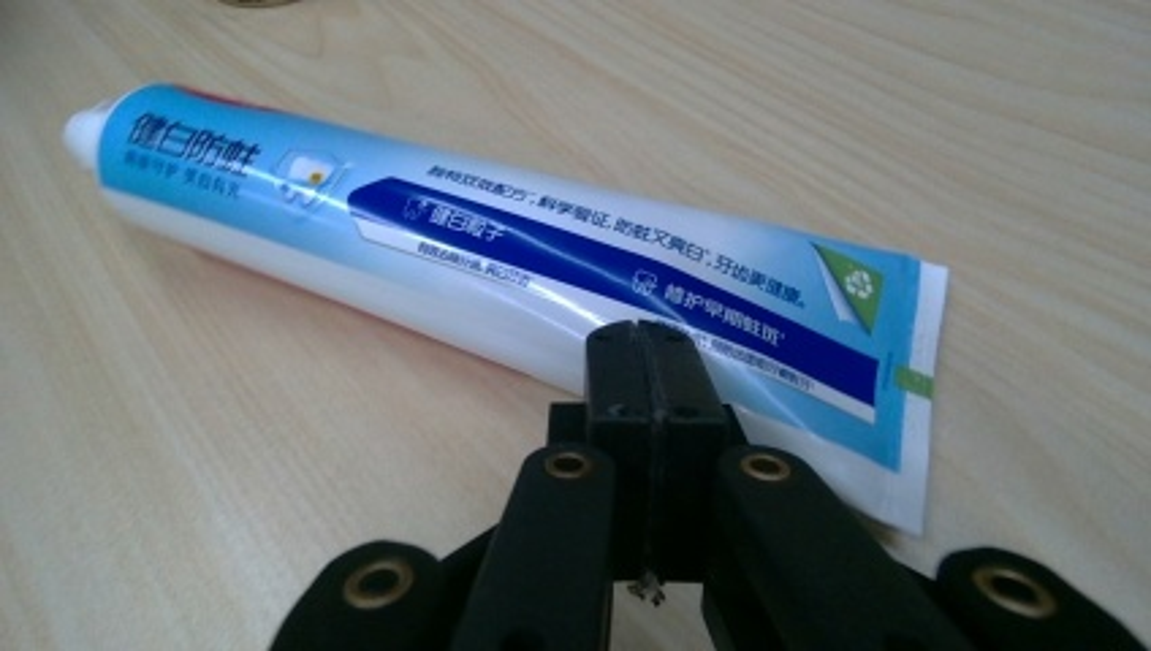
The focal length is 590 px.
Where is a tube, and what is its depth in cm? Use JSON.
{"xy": [500, 256], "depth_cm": 11.7}
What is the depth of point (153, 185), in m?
0.130
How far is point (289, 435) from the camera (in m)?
0.128
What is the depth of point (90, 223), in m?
0.168
